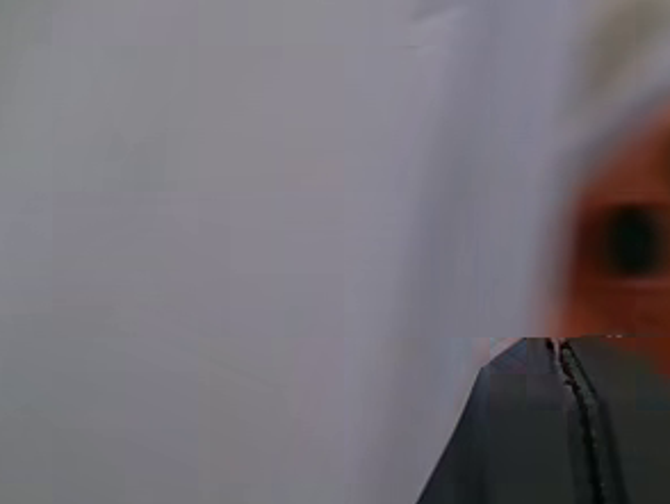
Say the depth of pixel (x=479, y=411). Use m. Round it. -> 0.07 meters
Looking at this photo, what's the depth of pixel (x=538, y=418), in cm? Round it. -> 7 centimeters
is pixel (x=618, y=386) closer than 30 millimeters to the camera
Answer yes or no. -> no
